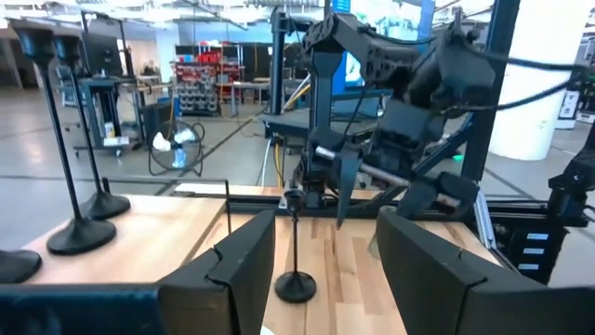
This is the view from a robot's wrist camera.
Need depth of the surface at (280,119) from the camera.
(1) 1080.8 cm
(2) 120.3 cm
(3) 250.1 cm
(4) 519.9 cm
(2) 120.3 cm
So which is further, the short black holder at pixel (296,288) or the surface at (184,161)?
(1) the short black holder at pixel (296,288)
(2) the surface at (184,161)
(2) the surface at (184,161)
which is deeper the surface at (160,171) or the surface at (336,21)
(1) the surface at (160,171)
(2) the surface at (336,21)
(1) the surface at (160,171)
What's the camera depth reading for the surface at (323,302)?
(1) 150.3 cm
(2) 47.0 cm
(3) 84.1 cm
(2) 47.0 cm
